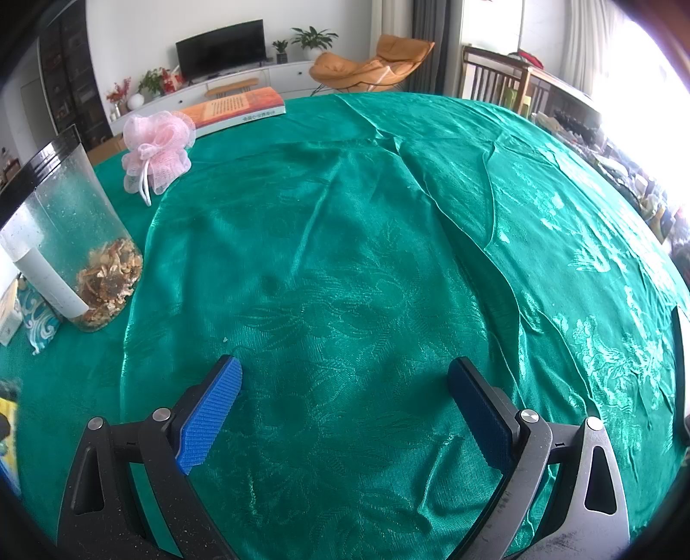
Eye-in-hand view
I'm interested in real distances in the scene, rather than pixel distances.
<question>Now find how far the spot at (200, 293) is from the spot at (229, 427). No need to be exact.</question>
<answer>0.08 metres</answer>
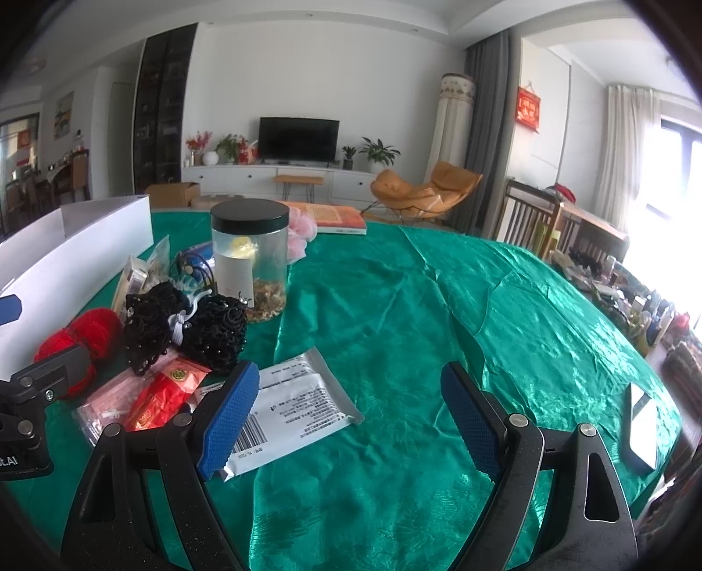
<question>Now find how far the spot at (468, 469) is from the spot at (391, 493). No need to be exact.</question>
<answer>0.06 metres</answer>
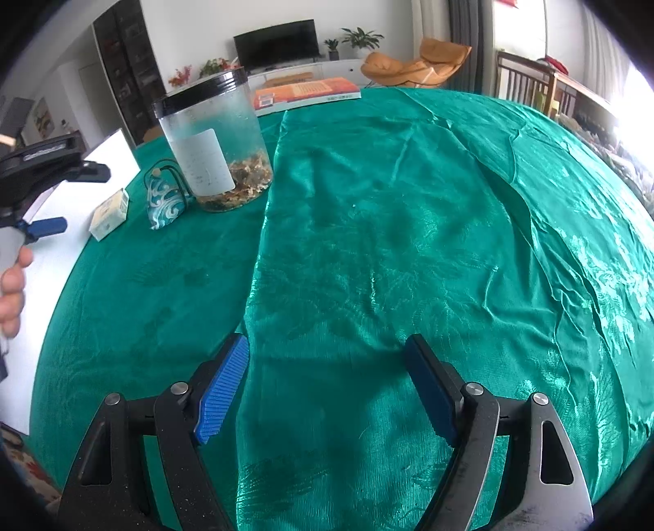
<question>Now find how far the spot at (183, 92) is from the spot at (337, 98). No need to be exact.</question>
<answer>0.34 metres</answer>
